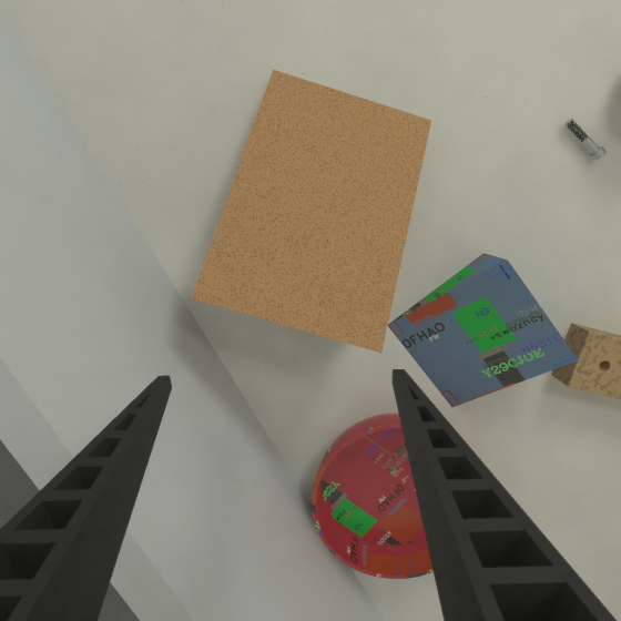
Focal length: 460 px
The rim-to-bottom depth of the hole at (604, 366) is 1cm.
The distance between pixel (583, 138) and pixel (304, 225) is 21cm.
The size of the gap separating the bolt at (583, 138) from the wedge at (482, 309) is 10cm.
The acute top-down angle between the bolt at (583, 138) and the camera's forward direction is 50 deg.
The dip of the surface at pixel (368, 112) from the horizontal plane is 30 deg.
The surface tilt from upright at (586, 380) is 90 deg.
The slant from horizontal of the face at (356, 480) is 0 deg.
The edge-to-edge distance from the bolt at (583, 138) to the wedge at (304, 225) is 9cm.
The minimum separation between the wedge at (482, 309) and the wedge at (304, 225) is 2cm.
